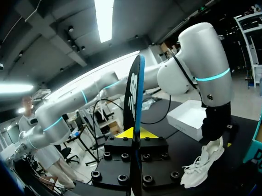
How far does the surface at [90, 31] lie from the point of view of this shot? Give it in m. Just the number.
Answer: 2.557
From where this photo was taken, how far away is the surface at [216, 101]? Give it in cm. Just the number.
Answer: 15.2
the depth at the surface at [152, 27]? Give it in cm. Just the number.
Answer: 385.2
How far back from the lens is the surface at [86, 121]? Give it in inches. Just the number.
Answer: 77.0
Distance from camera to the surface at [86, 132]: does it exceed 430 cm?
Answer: no
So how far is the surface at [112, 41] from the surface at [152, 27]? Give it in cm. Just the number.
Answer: 217.4
